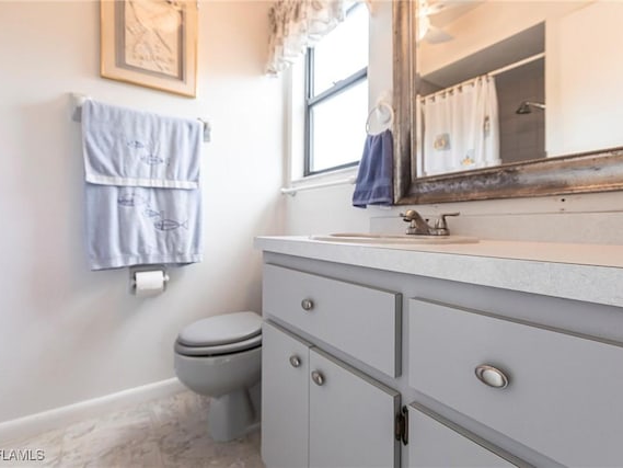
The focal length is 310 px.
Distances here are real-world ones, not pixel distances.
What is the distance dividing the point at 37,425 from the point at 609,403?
1.88 metres

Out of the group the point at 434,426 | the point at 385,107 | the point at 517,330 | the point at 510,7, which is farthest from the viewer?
the point at 385,107

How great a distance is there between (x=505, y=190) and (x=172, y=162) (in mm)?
1407

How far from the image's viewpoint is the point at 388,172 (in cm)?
119

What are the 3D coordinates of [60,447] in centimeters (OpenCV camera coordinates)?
(-99, 85, 125)

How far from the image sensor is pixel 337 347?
706 millimetres

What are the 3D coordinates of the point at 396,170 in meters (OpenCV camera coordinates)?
(0.33, -0.24, 1.18)

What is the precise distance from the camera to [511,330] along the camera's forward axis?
0.42m

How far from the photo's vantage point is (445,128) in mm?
1075

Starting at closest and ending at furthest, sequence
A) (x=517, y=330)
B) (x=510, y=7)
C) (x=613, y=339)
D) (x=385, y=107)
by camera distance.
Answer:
(x=613, y=339), (x=517, y=330), (x=510, y=7), (x=385, y=107)

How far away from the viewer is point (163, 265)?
1.57 m

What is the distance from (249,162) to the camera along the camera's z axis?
1.83 m

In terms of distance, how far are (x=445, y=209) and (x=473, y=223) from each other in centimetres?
11

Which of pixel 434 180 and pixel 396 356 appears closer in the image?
pixel 396 356

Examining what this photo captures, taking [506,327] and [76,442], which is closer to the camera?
[506,327]

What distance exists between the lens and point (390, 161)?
120 cm

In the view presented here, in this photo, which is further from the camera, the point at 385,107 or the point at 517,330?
the point at 385,107

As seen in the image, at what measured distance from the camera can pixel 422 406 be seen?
1.81 ft

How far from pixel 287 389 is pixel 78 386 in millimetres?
1136

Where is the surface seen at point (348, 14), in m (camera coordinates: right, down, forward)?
(0.20, -1.18, 1.66)

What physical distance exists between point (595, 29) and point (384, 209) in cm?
77

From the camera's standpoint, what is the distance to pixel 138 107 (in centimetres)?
151

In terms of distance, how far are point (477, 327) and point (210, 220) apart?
151 cm
